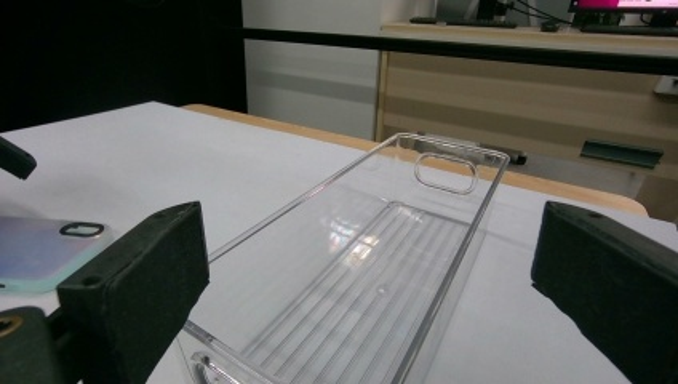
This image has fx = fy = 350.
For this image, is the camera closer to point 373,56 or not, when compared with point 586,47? No
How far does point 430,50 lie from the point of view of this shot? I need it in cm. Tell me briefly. Approximately 104.9cm.
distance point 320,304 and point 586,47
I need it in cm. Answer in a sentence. That's roughly 127.6cm.
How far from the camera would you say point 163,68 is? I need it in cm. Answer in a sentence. The depth is 138.2cm.
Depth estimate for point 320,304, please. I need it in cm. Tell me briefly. 22.8cm from the camera.
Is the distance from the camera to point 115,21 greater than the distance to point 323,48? No
